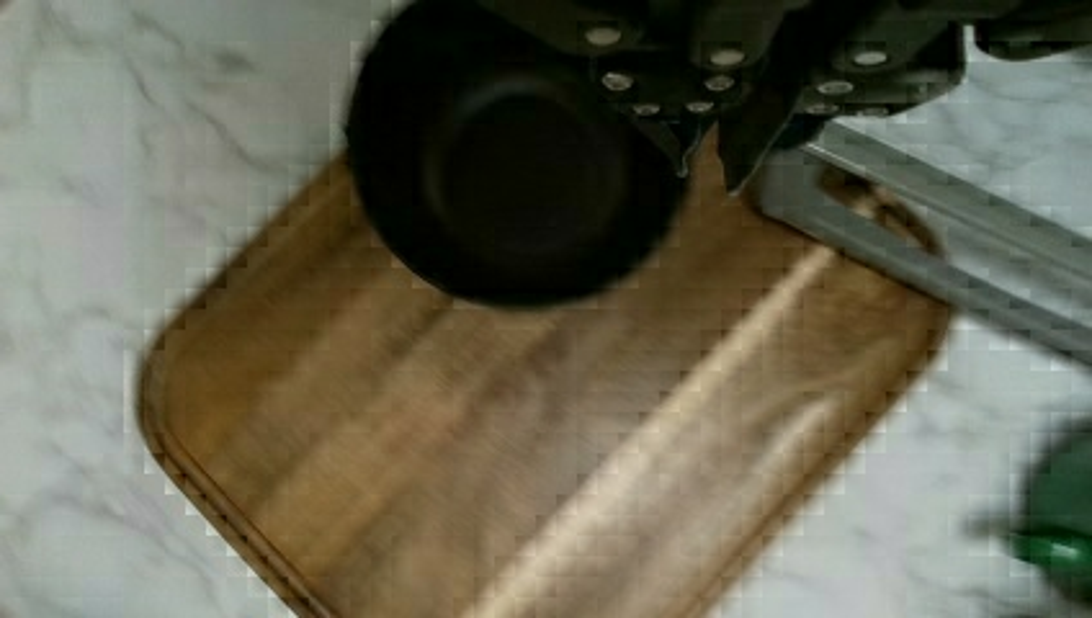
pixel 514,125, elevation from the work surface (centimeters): 1.7
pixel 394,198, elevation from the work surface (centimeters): 5.0
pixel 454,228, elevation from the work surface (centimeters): 2.0
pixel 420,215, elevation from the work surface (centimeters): 3.4
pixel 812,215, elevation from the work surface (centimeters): 2.6
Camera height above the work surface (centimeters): 45.2
